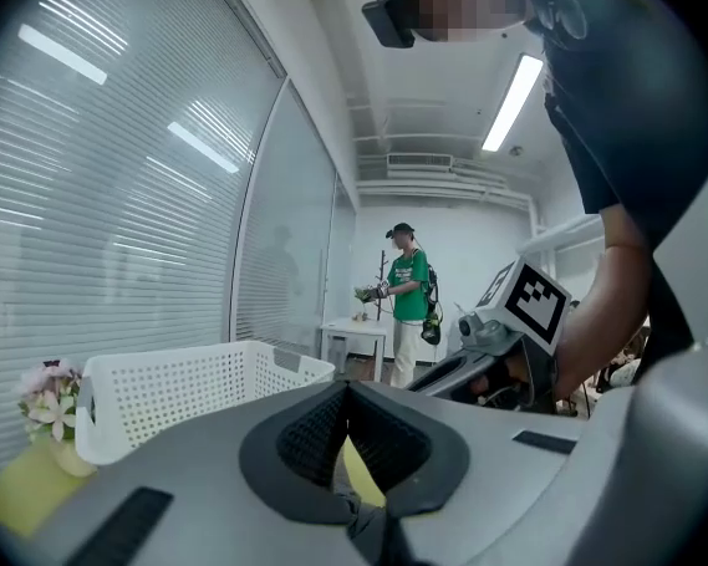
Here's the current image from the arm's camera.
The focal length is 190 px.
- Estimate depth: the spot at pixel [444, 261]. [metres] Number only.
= 2.688
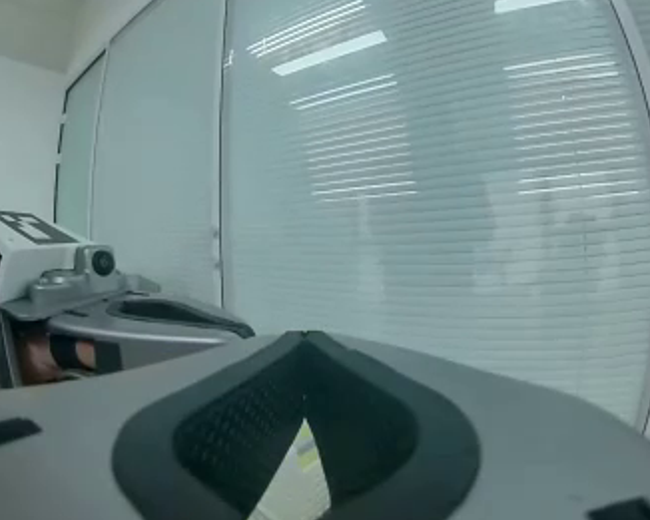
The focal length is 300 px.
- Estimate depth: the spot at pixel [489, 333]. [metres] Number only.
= 0.606
